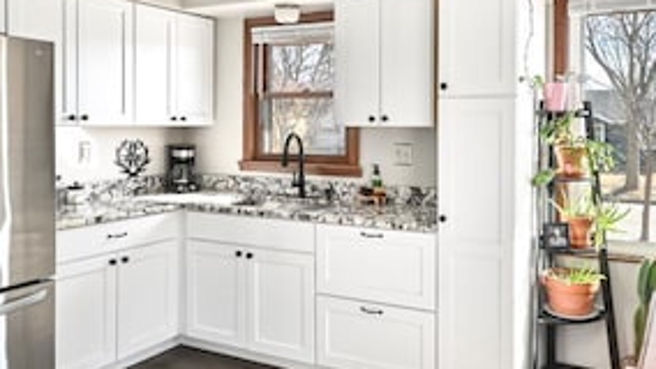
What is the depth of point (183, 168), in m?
4.367
